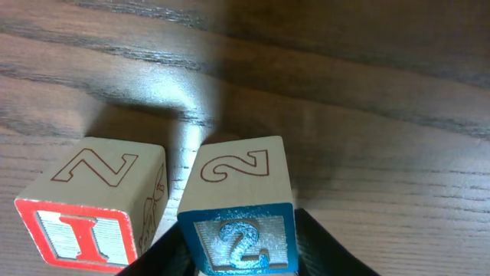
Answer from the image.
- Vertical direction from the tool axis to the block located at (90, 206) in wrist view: Up.
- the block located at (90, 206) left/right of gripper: Left.
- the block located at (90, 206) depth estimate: 6.4 centimetres.
